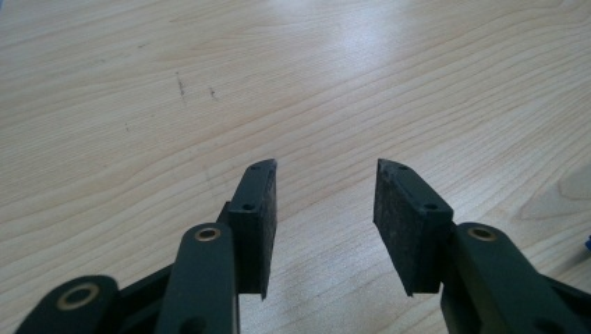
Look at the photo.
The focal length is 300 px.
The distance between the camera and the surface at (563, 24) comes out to 23.4 cm.
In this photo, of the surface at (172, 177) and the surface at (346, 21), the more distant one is the surface at (346, 21).
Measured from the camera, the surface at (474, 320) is 6.0 cm away.
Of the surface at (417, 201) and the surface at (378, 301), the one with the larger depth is the surface at (378, 301).
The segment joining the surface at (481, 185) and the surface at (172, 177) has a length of 17.6 cm.
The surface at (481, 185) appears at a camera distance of 16.3 cm.
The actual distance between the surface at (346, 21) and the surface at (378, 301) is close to 22.5 cm.
